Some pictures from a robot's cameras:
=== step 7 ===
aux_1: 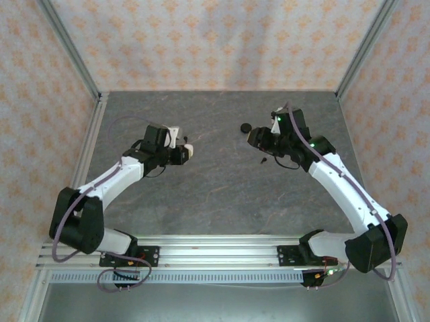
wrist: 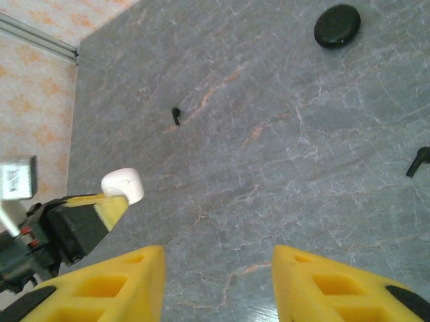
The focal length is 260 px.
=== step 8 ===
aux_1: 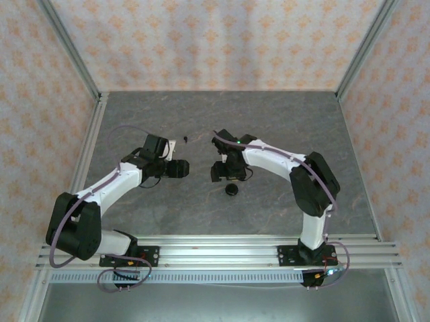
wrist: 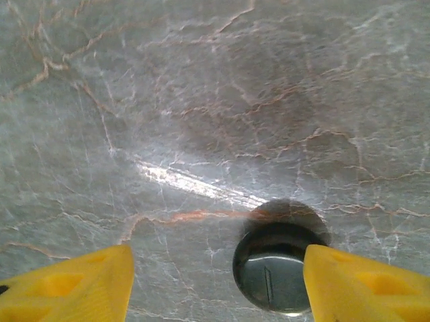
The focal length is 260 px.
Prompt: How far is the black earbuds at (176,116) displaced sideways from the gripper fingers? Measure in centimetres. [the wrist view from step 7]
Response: left 7.1 centimetres

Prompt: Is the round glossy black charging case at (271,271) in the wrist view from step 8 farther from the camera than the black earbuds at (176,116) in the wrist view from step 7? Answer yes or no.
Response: no

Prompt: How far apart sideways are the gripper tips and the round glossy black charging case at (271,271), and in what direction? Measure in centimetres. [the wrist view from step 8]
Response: right 2.4 centimetres

